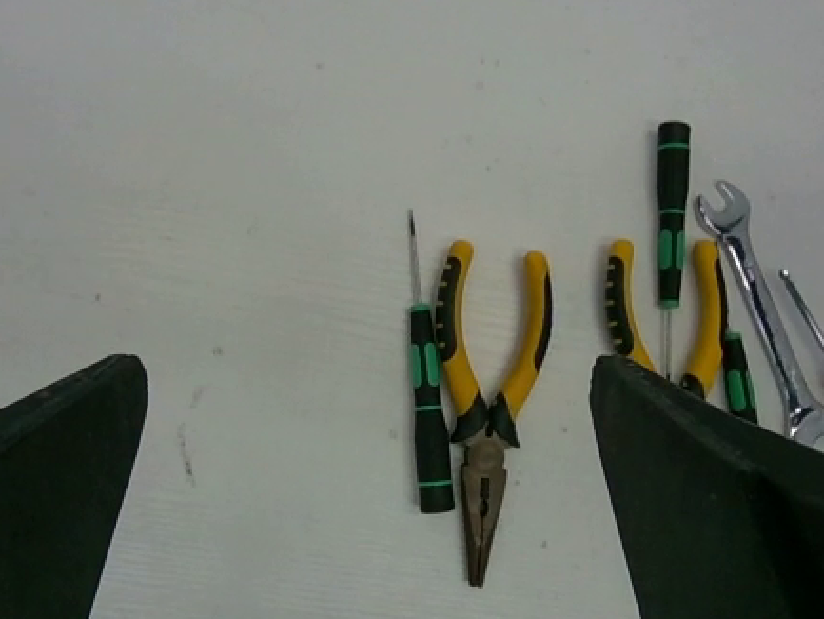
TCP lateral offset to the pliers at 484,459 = right: 47 mm
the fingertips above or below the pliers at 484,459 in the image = above
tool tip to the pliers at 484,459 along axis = 75 mm
